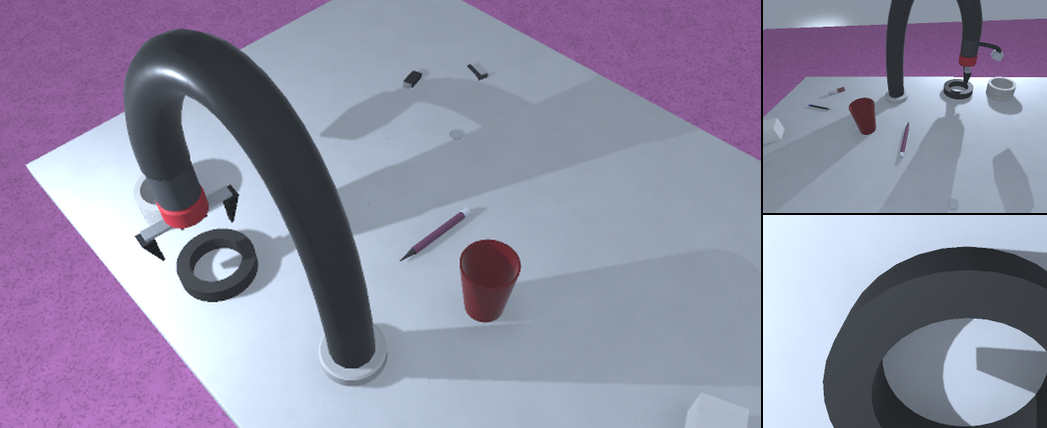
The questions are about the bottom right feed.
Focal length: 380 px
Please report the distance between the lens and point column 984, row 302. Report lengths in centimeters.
About 13.2cm
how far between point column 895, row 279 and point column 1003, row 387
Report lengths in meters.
About 0.080m
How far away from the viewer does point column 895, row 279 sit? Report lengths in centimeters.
About 13.9cm
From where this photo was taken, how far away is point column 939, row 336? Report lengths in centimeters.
About 17.0cm
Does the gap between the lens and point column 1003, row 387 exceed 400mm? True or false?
False
